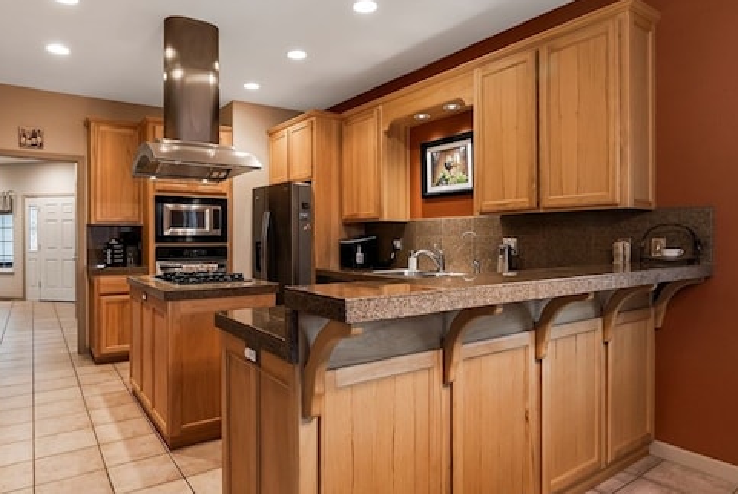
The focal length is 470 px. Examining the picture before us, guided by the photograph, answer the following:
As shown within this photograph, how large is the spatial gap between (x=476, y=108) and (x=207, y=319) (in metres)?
2.40

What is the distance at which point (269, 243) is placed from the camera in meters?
4.81

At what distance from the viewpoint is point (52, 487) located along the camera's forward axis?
7.62ft

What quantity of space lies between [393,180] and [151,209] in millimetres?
2518

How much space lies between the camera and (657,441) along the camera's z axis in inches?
116

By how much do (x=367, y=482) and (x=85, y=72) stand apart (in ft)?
15.0

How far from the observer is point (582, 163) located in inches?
115

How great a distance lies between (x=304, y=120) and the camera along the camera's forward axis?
490cm

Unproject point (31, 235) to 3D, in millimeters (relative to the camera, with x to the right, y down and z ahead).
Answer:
(-6793, -232, 8896)

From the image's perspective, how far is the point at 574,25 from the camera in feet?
9.49

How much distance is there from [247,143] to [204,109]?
1.99 meters

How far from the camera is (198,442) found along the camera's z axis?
2904mm

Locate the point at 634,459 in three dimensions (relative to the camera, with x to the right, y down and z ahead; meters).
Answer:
(1.50, 1.21, 2.82)

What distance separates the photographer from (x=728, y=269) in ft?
8.80

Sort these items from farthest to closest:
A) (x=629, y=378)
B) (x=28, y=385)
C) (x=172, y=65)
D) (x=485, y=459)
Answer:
(x=28, y=385) → (x=172, y=65) → (x=629, y=378) → (x=485, y=459)

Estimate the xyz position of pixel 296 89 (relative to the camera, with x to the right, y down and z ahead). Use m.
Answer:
(-0.79, -1.71, 5.03)

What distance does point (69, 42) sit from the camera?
360 cm

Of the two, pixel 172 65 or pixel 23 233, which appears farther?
pixel 23 233

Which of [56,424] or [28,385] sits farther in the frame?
[28,385]

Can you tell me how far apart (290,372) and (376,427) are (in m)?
0.37

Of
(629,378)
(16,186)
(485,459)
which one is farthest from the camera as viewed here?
(16,186)

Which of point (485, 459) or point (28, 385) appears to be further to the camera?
point (28, 385)

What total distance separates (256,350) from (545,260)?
96.5 inches
